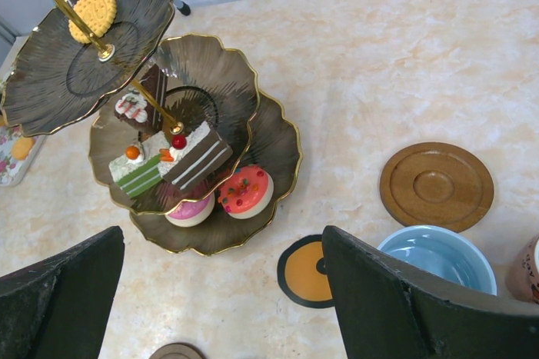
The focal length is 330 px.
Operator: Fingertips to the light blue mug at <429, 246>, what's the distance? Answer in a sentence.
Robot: The straight-line distance between the gripper tips and the light blue mug at <429, 246> is 25.5 centimeters.
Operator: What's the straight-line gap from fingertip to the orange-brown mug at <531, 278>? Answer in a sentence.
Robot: The distance from the fingertips to the orange-brown mug at <531, 278> is 26.6 centimeters.
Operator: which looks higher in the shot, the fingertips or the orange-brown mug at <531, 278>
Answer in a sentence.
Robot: The fingertips are higher in the shot.
